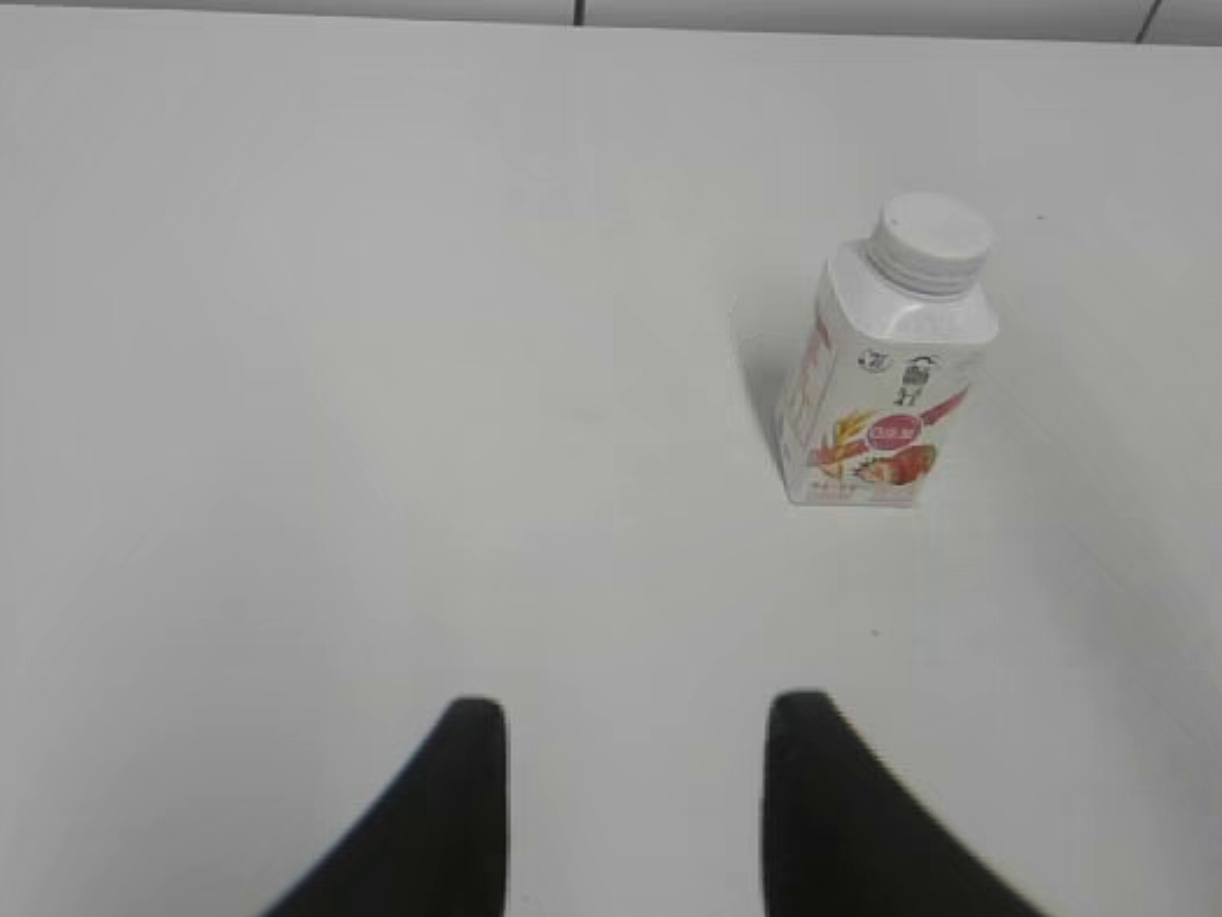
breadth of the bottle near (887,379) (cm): 5.3
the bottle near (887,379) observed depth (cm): 34.7
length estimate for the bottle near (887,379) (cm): 10.6
